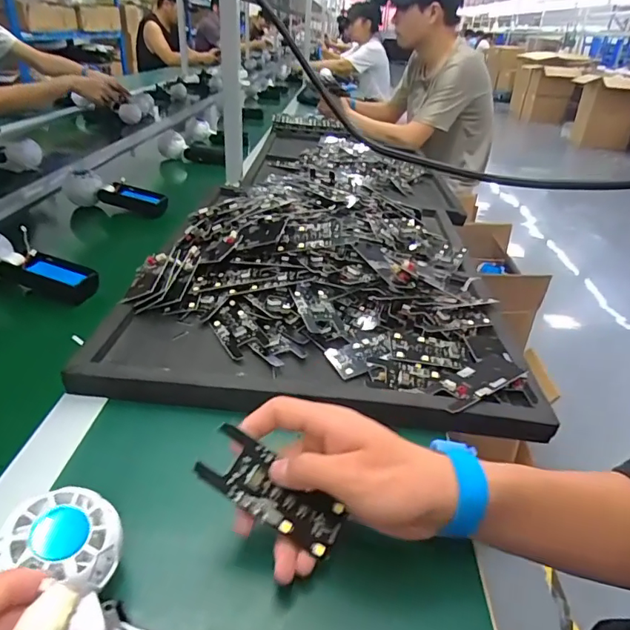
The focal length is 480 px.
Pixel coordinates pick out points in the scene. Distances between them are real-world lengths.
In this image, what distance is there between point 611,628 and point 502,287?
73.9 centimetres

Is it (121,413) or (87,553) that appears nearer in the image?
(87,553)

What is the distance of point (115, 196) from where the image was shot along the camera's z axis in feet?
2.577

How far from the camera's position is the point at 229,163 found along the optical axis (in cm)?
95.4

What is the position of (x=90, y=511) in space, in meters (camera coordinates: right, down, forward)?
(-0.126, 0.109, 0.272)

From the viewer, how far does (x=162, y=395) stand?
0.415m

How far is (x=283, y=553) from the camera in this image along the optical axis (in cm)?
29.7

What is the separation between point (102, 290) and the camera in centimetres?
84.7

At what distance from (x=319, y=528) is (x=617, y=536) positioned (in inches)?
7.50

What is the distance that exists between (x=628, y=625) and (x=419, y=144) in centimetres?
129.8

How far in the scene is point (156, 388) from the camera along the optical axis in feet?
1.349

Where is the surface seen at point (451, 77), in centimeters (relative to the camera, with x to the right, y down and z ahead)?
(37.8, -65.9, 130.7)

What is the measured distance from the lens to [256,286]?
0.533 m

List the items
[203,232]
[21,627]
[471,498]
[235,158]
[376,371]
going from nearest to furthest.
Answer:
1. [21,627]
2. [471,498]
3. [376,371]
4. [203,232]
5. [235,158]

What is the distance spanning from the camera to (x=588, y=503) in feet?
1.038

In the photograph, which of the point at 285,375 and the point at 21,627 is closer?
the point at 21,627

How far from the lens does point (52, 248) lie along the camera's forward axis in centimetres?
163.3

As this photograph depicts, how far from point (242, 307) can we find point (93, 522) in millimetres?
285

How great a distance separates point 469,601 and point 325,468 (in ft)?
0.409

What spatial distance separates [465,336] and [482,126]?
1.198 metres

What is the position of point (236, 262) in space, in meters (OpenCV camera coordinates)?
(-0.094, -0.064, 0.575)

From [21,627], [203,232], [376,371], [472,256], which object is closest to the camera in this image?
[21,627]

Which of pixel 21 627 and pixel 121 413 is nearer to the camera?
pixel 21 627
